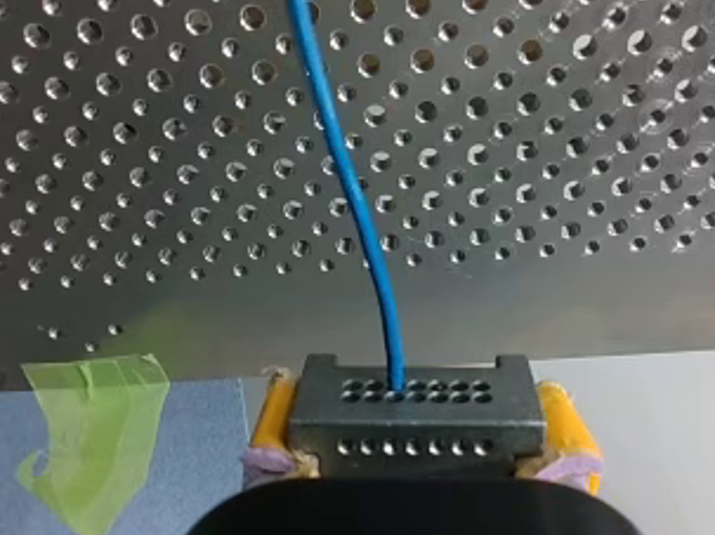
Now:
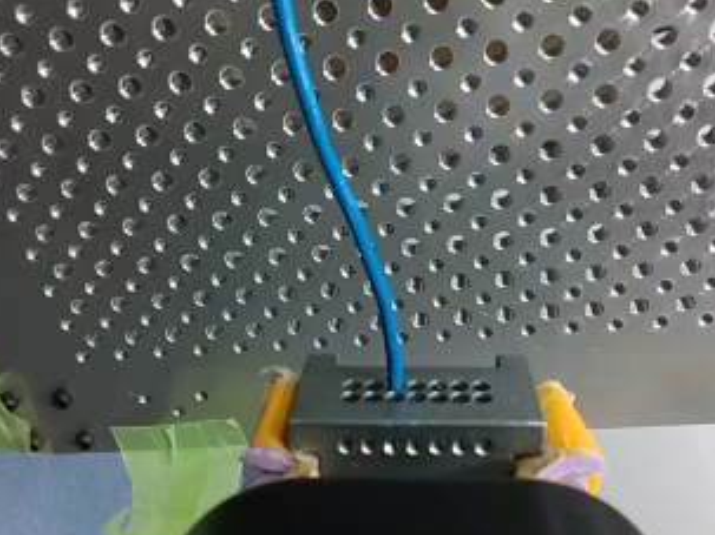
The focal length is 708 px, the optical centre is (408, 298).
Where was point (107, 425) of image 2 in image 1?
[17, 362]
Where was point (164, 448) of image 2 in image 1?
[79, 387]
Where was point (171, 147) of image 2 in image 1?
[64, 50]
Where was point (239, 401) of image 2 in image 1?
[157, 337]
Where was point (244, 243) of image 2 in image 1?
[152, 161]
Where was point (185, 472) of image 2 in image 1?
[104, 412]
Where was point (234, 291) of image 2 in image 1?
[145, 214]
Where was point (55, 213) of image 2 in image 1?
out of view
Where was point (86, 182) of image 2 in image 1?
out of view
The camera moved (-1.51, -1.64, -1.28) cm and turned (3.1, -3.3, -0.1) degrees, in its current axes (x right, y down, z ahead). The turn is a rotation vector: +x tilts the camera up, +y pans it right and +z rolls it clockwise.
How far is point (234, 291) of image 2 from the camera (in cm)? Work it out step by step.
In image 1: (145, 214)
Lens distortion: small
Corrected for the turn = (145, 214) rotated by (-3.1, 3.3, 0.1) degrees = (192, 253)
Disparity in x = 192 - 234 = -42 px
Pixels from centre = 192 - 408 = -216 px
Depth = (focal length * move right - pixels from centre * move ahead) / disparity = (708 * (-1.51) - (-216) * (-1.28)) / (-42) = (-1069.08 - 276.48) / (-42) = -1345.56 / (-42) = 32.0 cm
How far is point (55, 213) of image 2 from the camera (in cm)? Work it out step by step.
In image 1: out of view, so can't triangulate
Depth by eye: about 31.0 cm
